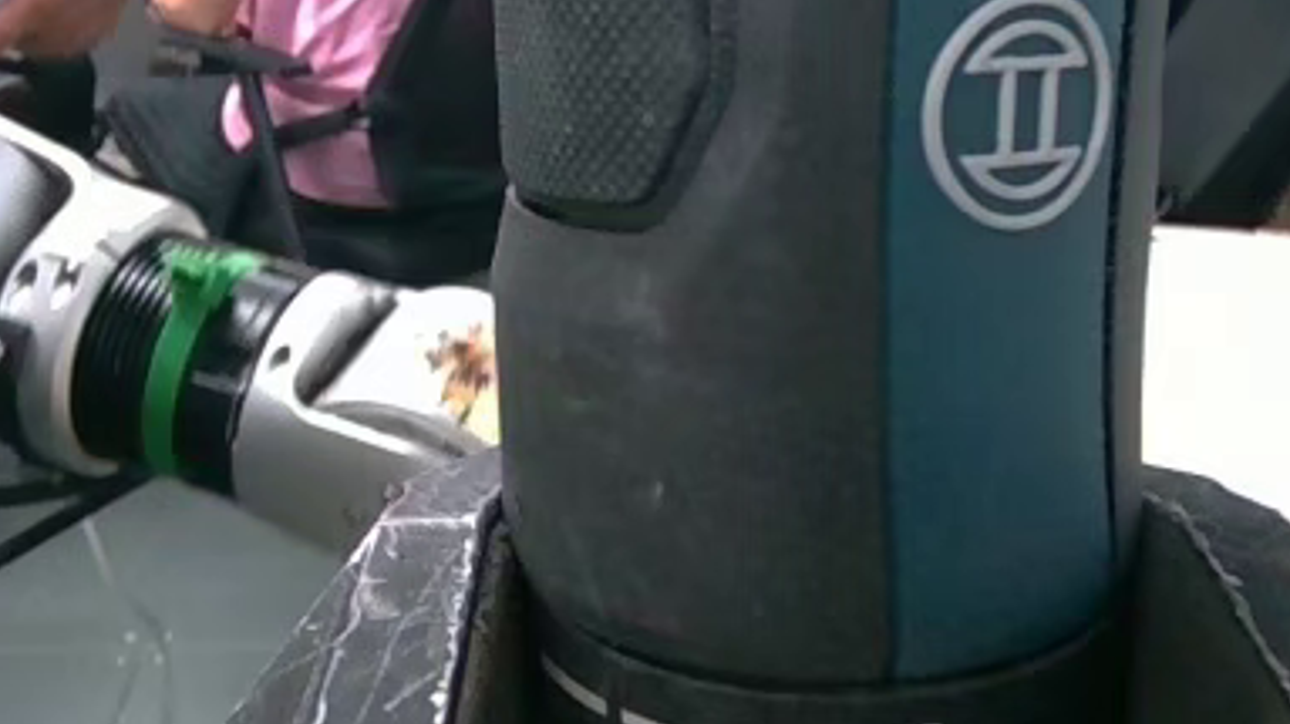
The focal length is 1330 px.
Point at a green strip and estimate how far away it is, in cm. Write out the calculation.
Pixel: (207, 277)
Opposite edges: (141, 429), (213, 251)
Size in the image = sqrt((213 - 141)**2 + (429 - 251)**2) = 192 px
Physical size ~ 4.0 cm
Depth = focal length * physical size / size in the image = 1330 * 4.0 / 192 = 27.7 cm
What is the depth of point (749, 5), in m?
0.061
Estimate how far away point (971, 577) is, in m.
0.070
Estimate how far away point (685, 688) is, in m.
0.071
